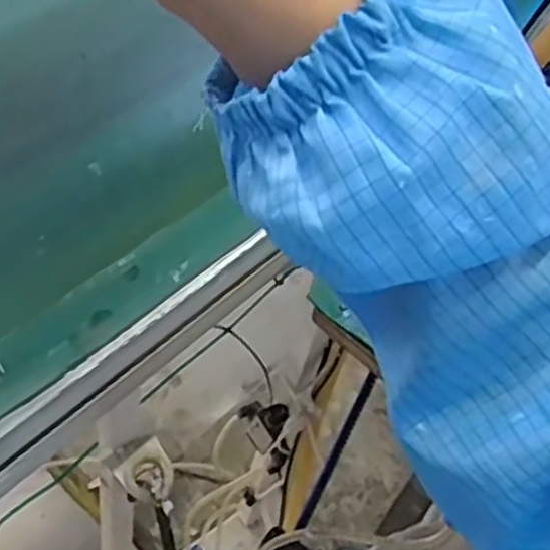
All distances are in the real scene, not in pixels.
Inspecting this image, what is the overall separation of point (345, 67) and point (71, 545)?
3.606 ft

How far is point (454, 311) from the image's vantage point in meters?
0.224

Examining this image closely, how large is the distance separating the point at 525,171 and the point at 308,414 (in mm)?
610

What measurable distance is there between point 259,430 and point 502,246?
2.296ft

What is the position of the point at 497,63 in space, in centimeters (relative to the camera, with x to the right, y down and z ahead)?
(5.6, -5.3, 19.5)

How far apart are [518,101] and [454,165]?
0.022m

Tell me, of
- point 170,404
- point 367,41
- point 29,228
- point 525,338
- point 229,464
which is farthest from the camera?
point 170,404

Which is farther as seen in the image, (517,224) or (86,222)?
(86,222)

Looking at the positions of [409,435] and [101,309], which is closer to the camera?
[409,435]

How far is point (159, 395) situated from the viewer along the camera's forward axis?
1249mm

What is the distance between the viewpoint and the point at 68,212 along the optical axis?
1.621 ft

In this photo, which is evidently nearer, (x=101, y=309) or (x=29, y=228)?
(x=101, y=309)

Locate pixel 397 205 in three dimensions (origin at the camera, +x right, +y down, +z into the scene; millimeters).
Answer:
(31, -17, 193)

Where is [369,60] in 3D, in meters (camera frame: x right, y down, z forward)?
(0.024, -0.055, 0.195)

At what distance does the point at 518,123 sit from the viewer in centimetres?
19.5

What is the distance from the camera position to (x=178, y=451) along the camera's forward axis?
124.3 centimetres

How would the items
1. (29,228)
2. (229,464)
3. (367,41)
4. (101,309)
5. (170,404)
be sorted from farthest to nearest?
1. (170,404)
2. (229,464)
3. (29,228)
4. (101,309)
5. (367,41)

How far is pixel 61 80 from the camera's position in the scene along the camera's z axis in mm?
576

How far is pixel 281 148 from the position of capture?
20.6cm

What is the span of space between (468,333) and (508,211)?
0.043m

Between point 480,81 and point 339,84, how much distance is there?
0.035 metres

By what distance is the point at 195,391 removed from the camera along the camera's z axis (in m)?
1.247

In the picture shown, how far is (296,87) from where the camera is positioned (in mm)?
196
